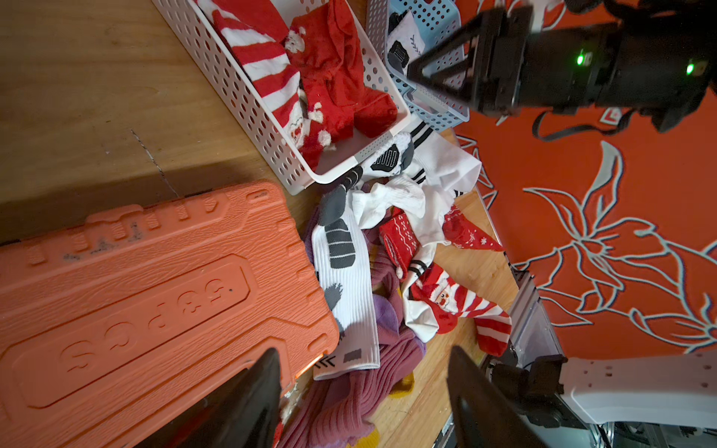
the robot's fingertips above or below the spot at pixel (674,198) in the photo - below
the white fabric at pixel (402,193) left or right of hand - right
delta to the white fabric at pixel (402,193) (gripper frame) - right 59 mm, down 54 mm and forward 290 mm
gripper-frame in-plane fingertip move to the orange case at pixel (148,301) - left 162 mm and down 51 mm
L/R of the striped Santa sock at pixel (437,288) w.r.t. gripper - right
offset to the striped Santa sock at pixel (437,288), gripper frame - right 122 mm, down 196 mm and forward 256 mm
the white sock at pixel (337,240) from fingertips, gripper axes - left 31 mm, down 77 mm and forward 203 mm
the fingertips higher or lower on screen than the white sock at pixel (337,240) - lower
